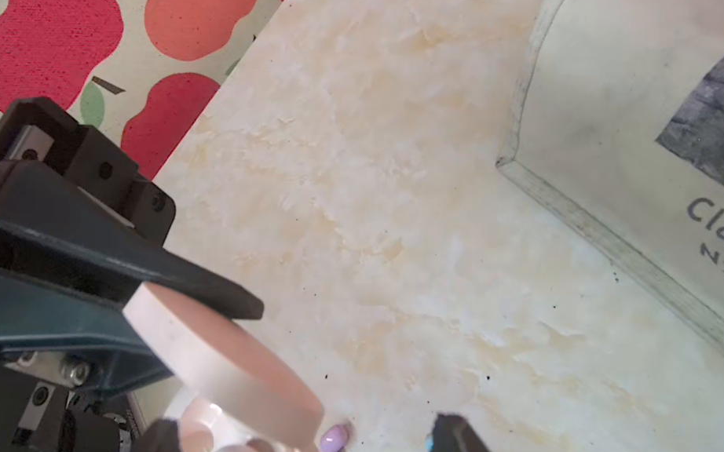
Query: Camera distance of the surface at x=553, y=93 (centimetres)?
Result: 34.0 centimetres
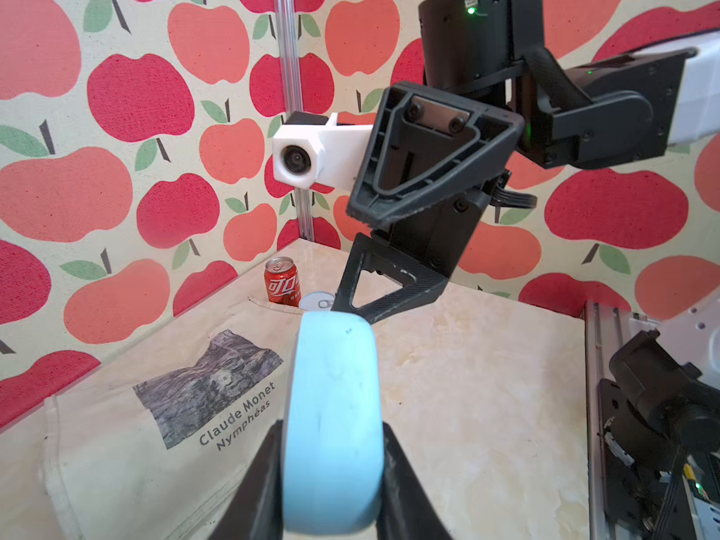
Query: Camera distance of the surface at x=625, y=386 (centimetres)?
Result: 36.7 centimetres
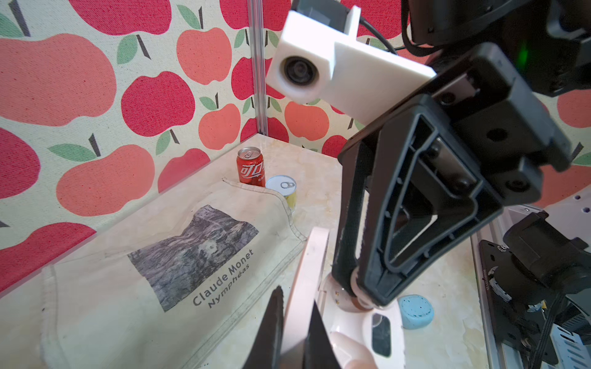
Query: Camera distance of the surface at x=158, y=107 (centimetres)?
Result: 52.7 centimetres
